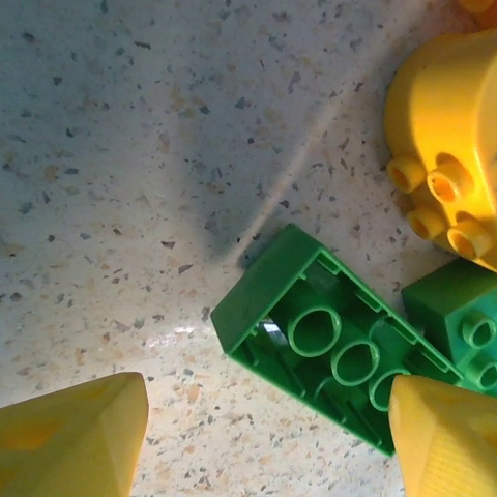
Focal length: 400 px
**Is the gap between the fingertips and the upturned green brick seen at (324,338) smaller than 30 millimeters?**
yes

